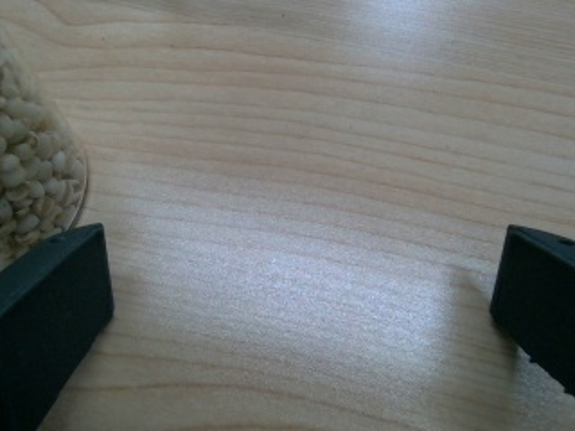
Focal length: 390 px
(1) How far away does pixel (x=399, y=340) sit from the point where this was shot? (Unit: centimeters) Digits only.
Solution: 9.6
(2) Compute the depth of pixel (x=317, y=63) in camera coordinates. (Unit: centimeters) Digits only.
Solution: 13.6
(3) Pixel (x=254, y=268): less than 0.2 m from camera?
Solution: yep
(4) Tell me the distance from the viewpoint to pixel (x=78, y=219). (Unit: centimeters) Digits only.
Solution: 10.5
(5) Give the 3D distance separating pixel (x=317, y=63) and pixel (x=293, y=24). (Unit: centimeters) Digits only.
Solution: 2.2
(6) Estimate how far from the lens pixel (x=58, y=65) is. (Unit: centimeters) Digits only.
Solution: 13.1
